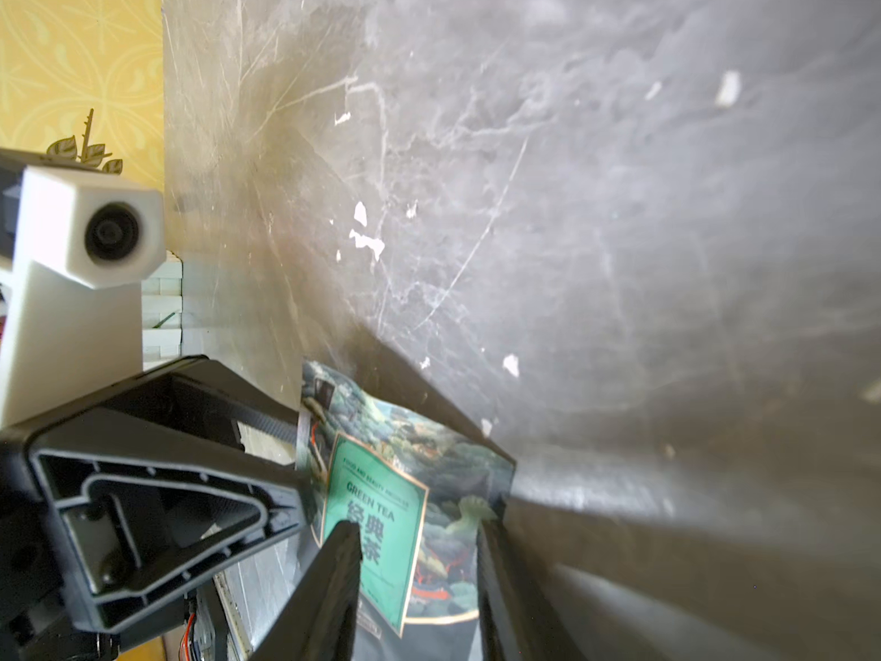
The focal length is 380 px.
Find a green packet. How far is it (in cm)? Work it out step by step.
Location: (402, 475)
Edge pixels: (360, 609), (410, 411)
Apparent span = √((410 − 360)² + (609 − 411)²) = 204 px
True span ≈ 6.1 cm
Distance from the camera = focal length × true span ÷ apparent span = 380 × 6.1 ÷ 204 = 11.4 cm
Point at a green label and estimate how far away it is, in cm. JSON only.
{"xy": [376, 497], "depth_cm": 11.4}
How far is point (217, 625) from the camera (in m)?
0.332
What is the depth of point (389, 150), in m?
0.130
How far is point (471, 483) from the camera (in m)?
0.099
